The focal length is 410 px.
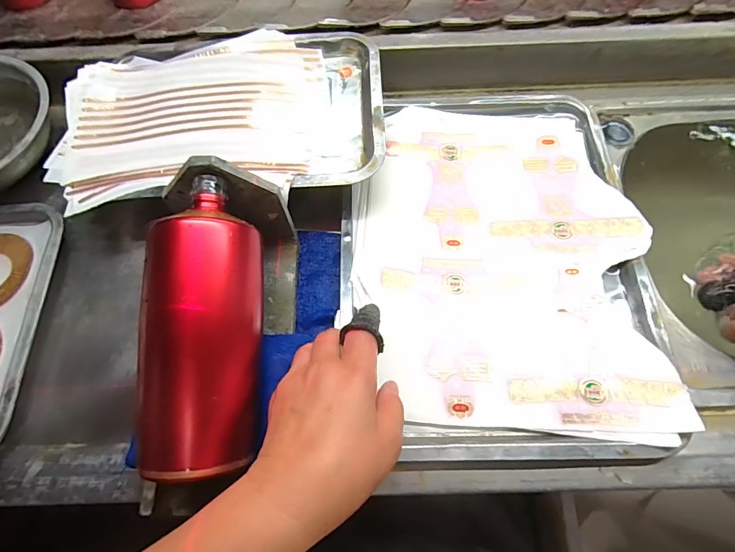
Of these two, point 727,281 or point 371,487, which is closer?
point 371,487

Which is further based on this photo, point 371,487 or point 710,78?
point 710,78

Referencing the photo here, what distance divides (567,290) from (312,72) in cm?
34.9

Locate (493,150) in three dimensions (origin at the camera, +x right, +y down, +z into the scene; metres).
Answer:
(0.138, -0.137, 0.447)

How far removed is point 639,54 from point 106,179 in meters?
0.638

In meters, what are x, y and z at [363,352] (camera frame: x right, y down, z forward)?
(-0.002, 0.051, 0.272)

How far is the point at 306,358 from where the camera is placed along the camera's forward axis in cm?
28.5

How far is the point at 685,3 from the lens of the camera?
506 mm

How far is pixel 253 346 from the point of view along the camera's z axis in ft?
0.968

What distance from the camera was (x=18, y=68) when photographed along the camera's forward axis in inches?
18.62

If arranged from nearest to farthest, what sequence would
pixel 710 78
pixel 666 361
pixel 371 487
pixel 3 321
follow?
1. pixel 371 487
2. pixel 666 361
3. pixel 3 321
4. pixel 710 78

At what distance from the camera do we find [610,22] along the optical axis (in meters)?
0.508

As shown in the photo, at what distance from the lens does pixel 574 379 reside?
1.141 ft

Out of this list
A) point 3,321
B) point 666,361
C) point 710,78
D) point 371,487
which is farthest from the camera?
point 710,78

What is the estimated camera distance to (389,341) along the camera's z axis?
0.359m

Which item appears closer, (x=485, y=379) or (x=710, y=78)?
(x=485, y=379)

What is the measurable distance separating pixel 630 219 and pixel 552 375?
0.175 metres

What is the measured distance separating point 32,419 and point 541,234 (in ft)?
1.634

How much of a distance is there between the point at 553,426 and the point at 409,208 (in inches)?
9.33

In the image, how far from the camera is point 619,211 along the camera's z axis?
0.401 m

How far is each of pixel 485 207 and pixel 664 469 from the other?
10.57 inches

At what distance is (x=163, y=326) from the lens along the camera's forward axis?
270 millimetres

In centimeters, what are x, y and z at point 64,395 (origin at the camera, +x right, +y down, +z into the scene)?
(-28.3, 11.1, 38.2)
